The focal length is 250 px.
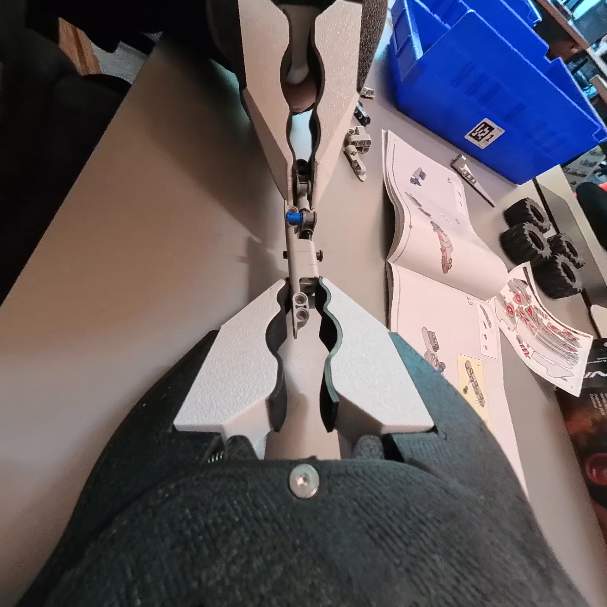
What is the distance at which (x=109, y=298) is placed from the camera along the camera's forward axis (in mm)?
127

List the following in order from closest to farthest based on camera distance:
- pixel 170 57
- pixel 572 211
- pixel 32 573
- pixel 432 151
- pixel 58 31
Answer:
pixel 32 573
pixel 170 57
pixel 58 31
pixel 432 151
pixel 572 211

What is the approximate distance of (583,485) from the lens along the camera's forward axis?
222 mm

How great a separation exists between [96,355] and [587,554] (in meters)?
0.365

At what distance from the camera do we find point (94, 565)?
0.040 metres

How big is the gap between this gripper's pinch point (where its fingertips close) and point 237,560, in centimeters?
12.5

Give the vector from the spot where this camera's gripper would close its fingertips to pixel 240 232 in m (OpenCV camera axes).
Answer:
(-0.043, -0.034, 0.020)

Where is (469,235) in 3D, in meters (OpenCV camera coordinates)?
(0.183, -0.075, 0.280)

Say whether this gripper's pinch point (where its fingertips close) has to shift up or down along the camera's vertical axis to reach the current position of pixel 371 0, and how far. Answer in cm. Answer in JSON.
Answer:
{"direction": "up", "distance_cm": 14.3}

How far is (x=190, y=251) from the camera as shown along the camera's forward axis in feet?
0.502

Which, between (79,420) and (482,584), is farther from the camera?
(79,420)

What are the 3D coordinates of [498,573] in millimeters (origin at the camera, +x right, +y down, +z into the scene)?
(30, 42, 39)

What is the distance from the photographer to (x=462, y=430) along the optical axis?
0.062 meters

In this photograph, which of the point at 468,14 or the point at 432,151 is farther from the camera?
the point at 432,151

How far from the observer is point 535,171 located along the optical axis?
0.398 meters

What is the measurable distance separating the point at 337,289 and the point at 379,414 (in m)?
0.064

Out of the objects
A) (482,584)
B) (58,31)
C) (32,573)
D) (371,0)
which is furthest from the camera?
(58,31)

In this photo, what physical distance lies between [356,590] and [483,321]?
25.6 cm

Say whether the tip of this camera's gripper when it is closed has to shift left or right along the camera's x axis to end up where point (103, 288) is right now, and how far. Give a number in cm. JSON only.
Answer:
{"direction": "left", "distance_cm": 10.0}

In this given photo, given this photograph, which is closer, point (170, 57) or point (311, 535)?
point (311, 535)

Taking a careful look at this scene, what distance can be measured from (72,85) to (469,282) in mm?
343

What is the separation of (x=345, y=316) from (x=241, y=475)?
0.065 meters

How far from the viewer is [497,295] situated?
10.93 inches

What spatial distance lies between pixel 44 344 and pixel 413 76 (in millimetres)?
422

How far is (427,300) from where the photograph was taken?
0.722 feet

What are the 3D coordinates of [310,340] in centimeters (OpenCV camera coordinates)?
(0.5, 2.4, 16.5)

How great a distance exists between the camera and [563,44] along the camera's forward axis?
225.6cm
